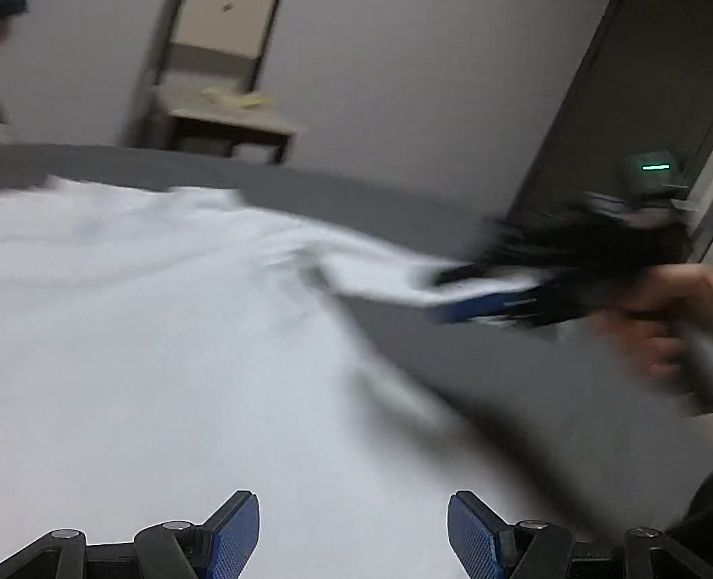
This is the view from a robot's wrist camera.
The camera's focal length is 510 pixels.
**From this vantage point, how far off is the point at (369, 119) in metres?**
2.1 m

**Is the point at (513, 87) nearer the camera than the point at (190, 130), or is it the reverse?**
the point at (190, 130)

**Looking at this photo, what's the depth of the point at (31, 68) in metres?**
1.3 m

